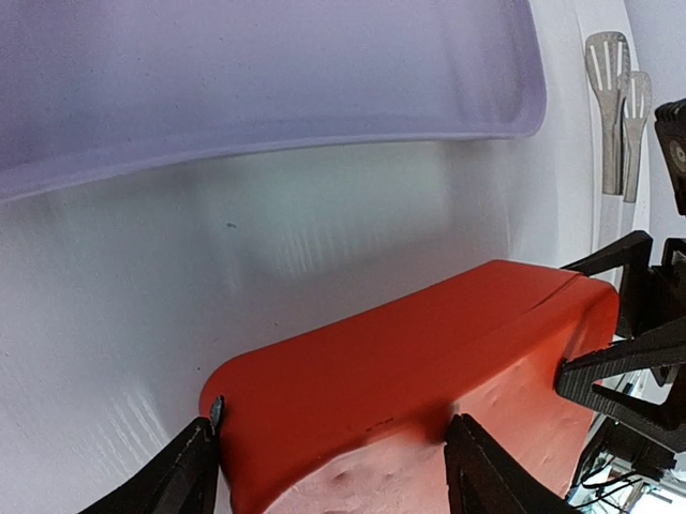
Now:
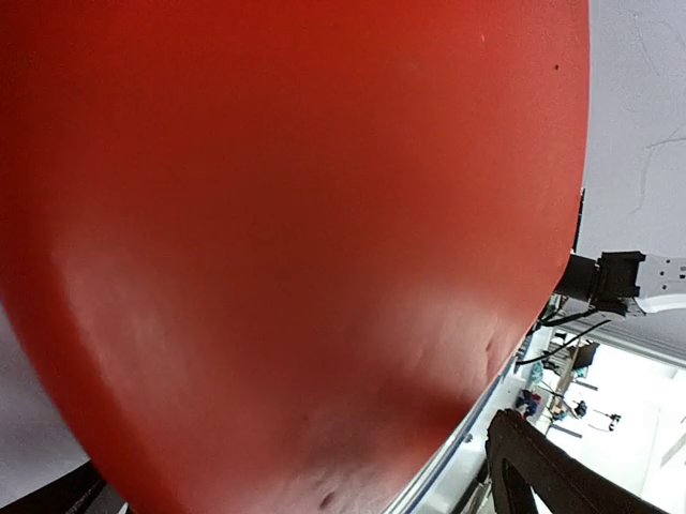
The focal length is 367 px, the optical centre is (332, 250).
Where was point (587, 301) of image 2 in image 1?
[630, 464]
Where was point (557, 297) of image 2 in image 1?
[607, 453]
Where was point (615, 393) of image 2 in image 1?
out of view
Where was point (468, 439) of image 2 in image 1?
out of view
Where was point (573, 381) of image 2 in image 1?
[643, 496]
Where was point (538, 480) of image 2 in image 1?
on the gripper
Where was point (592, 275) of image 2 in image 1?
[638, 442]
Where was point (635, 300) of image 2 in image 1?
[667, 472]
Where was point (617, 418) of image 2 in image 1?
out of view
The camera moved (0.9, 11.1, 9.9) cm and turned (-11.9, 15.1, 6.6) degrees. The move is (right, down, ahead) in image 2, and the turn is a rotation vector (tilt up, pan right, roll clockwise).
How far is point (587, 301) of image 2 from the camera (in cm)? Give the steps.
Same point in image 1: (630, 464)
Lens distortion: too large to triangulate
Depth by eye ≈ 40.8 cm
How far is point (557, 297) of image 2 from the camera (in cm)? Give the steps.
Same point in image 1: (607, 453)
Lens distortion: too large to triangulate
Depth by eye ≈ 47.2 cm
